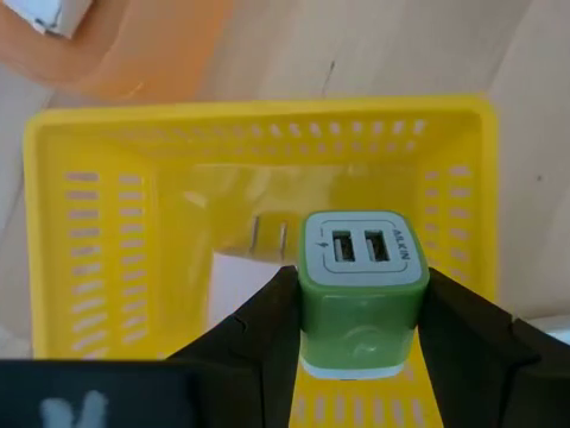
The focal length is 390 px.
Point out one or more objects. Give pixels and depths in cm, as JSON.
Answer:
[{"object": "little yellow basket", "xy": [108, 239], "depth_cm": 16.0}]

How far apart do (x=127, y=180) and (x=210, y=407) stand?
0.146 m

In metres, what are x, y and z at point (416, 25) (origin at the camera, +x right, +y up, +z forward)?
(0.058, 0.084, 0.167)

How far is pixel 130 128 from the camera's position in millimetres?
138

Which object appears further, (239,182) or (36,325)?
(239,182)

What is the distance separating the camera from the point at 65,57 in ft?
0.636

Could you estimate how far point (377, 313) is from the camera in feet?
0.310

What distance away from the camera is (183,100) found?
0.184 meters

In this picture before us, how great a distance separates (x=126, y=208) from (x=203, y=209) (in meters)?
0.033

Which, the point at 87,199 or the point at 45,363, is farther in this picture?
the point at 87,199

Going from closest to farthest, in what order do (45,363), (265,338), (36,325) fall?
(45,363), (265,338), (36,325)

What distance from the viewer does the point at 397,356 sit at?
10.4cm

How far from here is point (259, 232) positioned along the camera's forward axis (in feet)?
0.592

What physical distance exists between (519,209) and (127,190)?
0.172 metres

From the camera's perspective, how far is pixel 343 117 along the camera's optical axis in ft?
0.399

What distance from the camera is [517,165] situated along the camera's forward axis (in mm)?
162

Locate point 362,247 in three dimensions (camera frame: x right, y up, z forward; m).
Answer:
(0.021, -0.009, 0.102)

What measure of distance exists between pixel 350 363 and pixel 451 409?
0.113 ft
